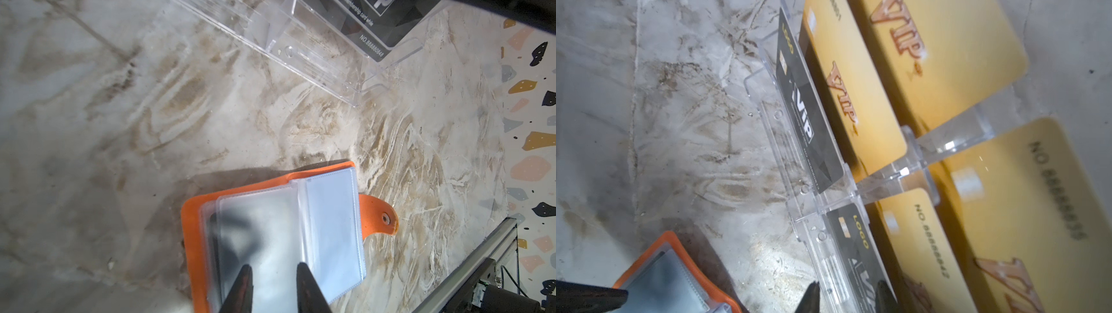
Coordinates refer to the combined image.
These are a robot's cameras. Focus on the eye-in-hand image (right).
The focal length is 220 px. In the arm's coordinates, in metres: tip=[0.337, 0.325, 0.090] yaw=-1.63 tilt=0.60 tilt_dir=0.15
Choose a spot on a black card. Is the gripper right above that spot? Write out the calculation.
Black card: pixel (857, 257)
Going straight down, the gripper lands at: (853, 273)
Gap right in the image ≈ 0.003 m
Gap up in the image ≈ 0.011 m
Image right, in the arm's axes = (cos(yaw), sin(yaw)) = (cos(-1.63), sin(-1.63)) = (-0.059, -0.998)
Image up, in the arm's axes = (-sin(yaw), cos(yaw)) = (0.998, -0.059)
Move = gap right · image right + gap up · image up = 0.003 · (-0.059, -0.998) + 0.011 · (0.998, -0.059) = (0.011, -0.004) m
New position = tip + move = (0.337, 0.325) + (0.011, -0.004) = (0.348, 0.321) m
Distance to move = √(0.011² + (-0.004)²) = 0.012 m
Lined up (within 0.02 m)? 0.012 < 0.02, so yes
